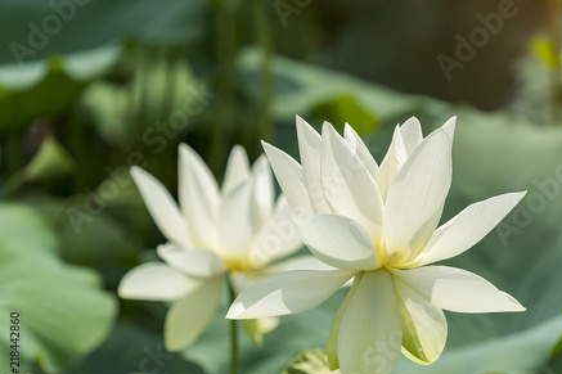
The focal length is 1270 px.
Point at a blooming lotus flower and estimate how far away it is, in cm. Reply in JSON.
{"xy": [380, 247], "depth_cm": 88.1}
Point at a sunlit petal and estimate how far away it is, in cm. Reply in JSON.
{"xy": [417, 198], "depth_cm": 86.6}
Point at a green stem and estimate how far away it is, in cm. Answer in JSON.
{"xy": [234, 360], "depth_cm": 117.4}
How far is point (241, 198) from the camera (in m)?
1.20
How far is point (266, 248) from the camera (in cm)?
120.9
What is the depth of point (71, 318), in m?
1.49
